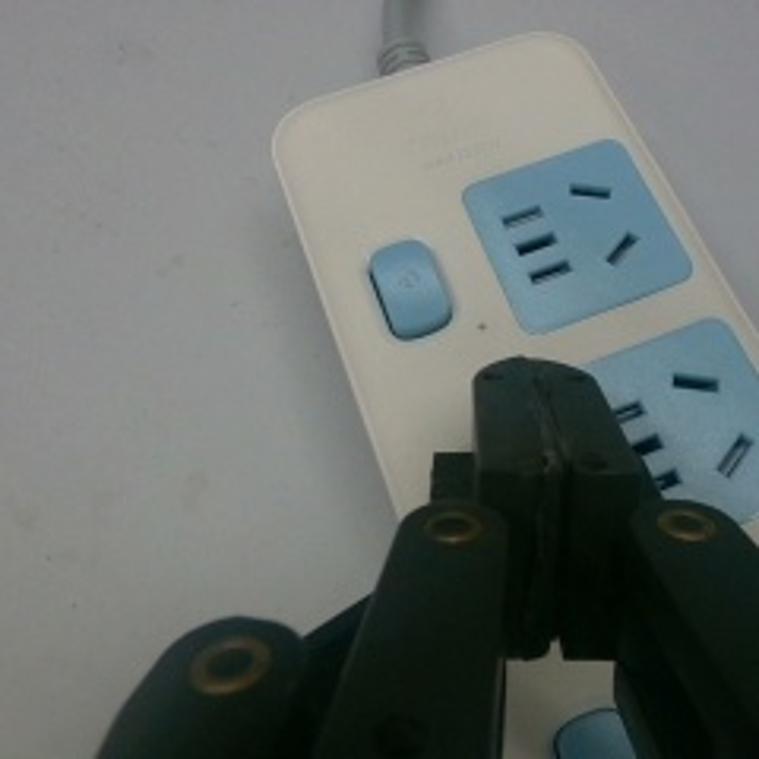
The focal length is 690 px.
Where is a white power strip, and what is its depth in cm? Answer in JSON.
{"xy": [504, 245], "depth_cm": 12.7}
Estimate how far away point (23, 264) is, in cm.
16.1
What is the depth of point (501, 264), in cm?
12.5
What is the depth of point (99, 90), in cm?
18.0
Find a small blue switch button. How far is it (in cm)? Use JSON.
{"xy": [406, 276], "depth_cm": 12.3}
